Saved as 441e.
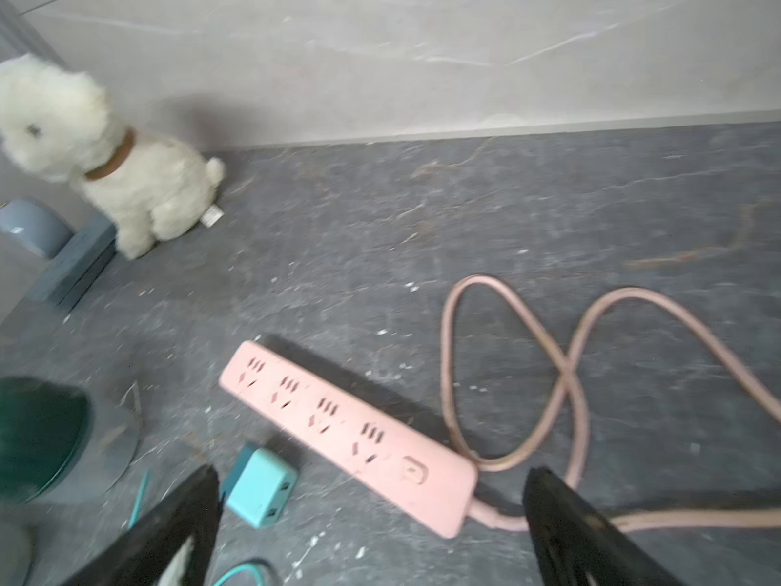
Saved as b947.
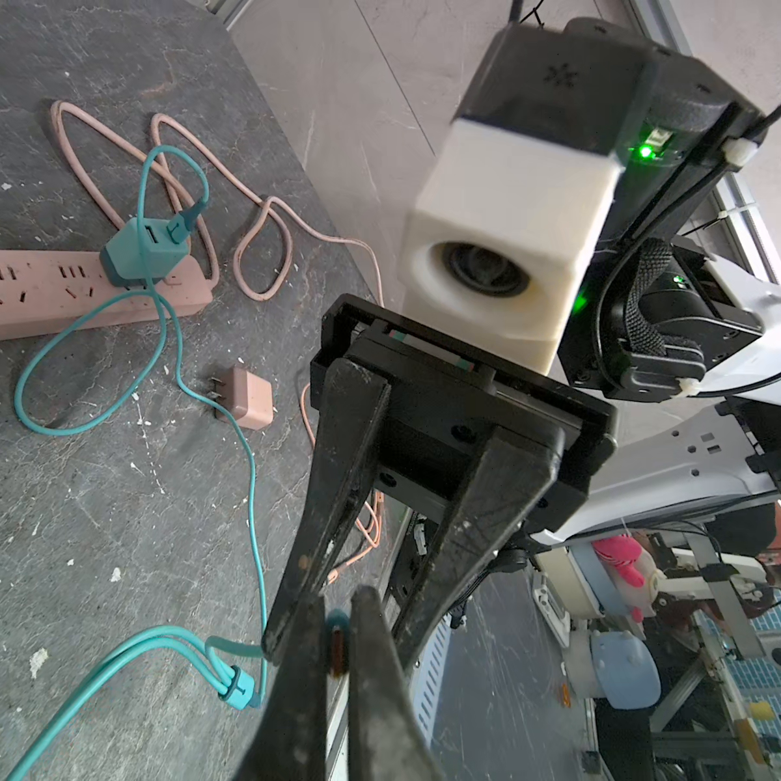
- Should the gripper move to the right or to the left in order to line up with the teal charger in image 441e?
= left
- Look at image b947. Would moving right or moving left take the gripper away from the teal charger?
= right
